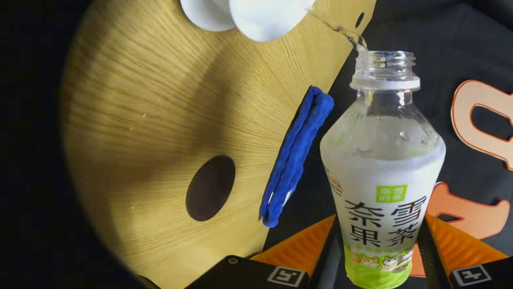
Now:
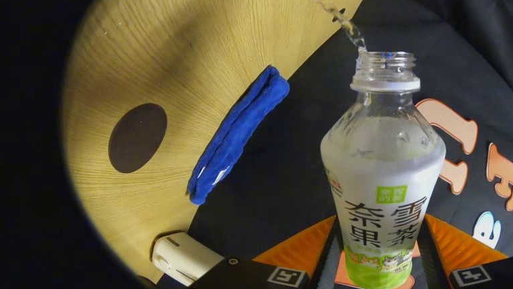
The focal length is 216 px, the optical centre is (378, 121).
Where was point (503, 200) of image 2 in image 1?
out of view
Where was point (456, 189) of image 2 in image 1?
[511, 165]
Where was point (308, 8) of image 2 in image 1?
[331, 24]
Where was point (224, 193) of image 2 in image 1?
[296, 210]
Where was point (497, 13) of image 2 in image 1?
out of view
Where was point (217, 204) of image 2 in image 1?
[286, 224]
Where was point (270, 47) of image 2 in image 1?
[307, 70]
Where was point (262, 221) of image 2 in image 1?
hidden
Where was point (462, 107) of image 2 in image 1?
[501, 82]
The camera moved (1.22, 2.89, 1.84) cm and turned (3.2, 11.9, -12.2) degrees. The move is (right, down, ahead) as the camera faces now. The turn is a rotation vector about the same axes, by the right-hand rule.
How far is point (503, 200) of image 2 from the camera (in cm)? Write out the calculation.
Same point in image 1: out of view, so can't triangulate
Estimated depth ≈ 80.2 cm
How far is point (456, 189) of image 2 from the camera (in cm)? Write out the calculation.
Same point in image 1: (511, 165)
Lens distortion: too large to triangulate
Estimated depth ≈ 68.3 cm
